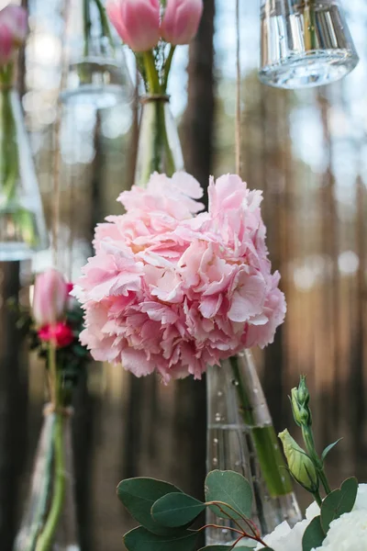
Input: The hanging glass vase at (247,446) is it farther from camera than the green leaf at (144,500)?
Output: Yes.
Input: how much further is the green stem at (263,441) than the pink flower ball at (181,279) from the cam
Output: 109 mm behind.
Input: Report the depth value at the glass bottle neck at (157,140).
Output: About 830 mm.
